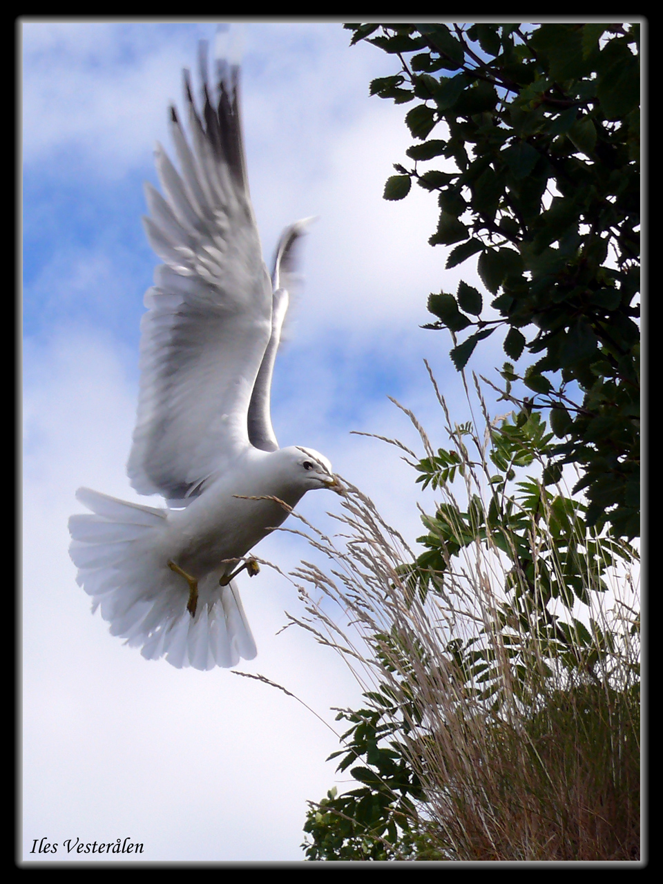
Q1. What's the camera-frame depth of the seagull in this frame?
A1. 4.7 feet

